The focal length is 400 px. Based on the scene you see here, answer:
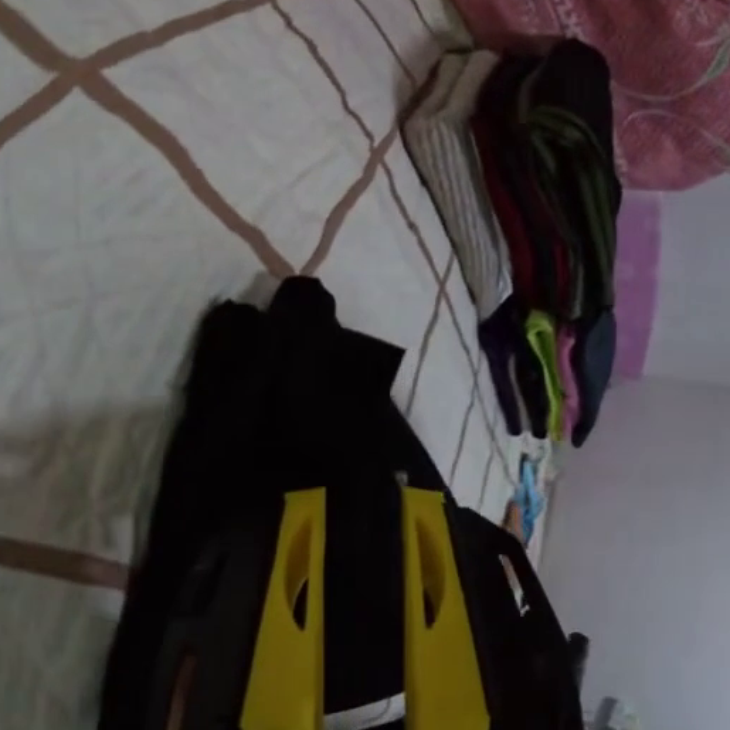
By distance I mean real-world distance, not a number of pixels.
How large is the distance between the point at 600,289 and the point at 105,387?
0.658 meters

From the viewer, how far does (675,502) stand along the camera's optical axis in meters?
1.731

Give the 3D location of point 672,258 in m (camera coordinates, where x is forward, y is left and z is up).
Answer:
(1.583, -1.418, 0.618)

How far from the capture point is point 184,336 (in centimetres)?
22.1

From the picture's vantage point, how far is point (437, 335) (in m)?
0.560

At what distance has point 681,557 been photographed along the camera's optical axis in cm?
153.9

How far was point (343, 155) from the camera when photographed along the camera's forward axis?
1.232 feet

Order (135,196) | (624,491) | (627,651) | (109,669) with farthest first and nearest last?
(624,491), (627,651), (135,196), (109,669)

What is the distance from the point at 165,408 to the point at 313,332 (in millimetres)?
103

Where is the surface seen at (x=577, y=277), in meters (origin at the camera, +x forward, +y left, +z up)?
(0.579, -0.322, 0.154)

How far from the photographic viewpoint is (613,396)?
225.8 centimetres

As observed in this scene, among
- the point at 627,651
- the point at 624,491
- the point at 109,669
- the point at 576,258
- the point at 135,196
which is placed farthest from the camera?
the point at 624,491

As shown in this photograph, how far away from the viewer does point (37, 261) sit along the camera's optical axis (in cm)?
14.9

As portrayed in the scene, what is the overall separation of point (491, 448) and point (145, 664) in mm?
810

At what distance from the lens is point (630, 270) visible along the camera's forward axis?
67.14 inches

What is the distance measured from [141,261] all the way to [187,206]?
0.162 ft

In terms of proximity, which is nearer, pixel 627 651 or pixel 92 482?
pixel 92 482

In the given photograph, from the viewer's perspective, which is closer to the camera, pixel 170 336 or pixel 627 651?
pixel 170 336

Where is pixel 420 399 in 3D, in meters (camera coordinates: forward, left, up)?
(0.503, -0.070, -0.041)

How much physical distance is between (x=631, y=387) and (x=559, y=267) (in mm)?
2182

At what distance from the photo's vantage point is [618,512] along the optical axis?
1847 mm

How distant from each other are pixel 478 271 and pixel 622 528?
193.9cm

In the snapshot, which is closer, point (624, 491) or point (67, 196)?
point (67, 196)
